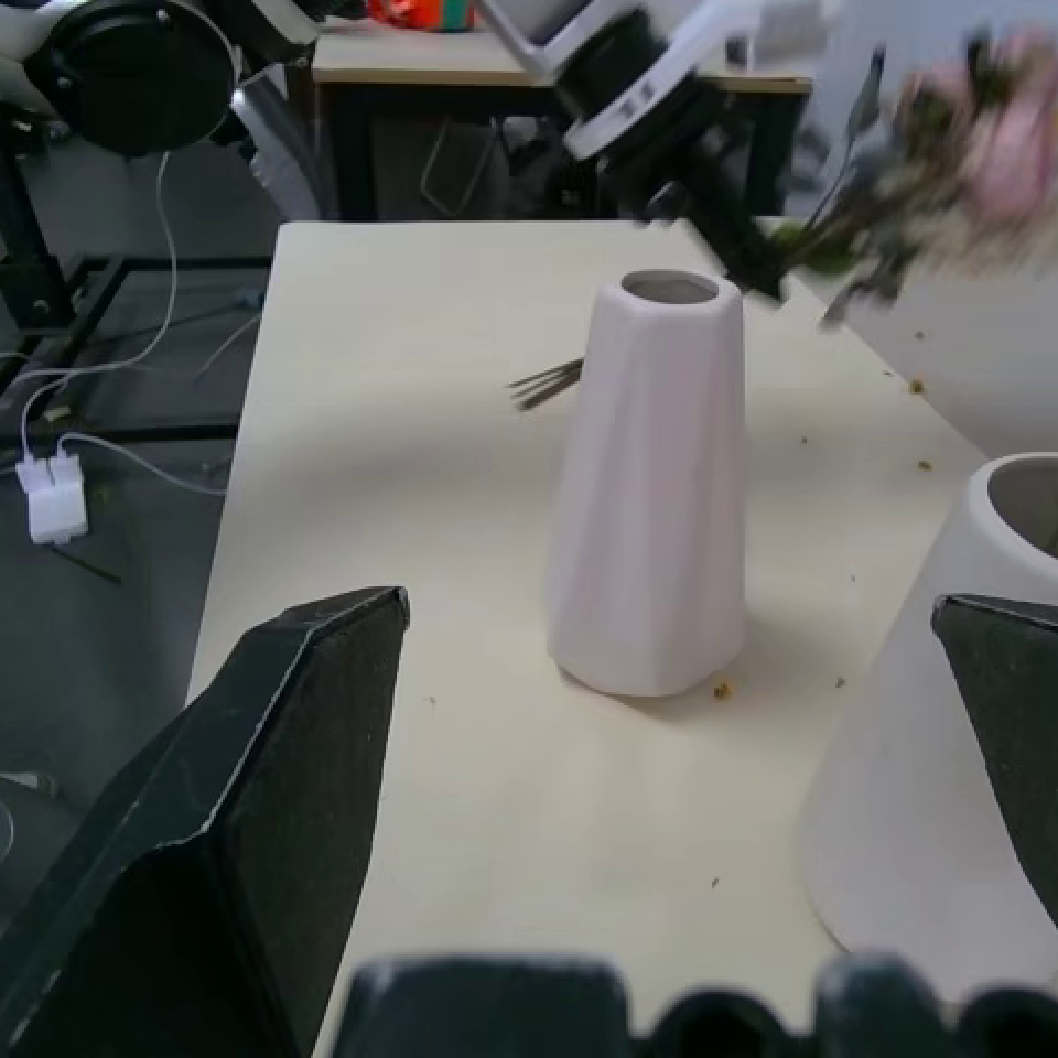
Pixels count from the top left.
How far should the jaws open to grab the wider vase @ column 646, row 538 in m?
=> 0.059 m
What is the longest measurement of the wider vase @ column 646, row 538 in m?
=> 0.141 m
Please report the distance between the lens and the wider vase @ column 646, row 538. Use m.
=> 0.277 m
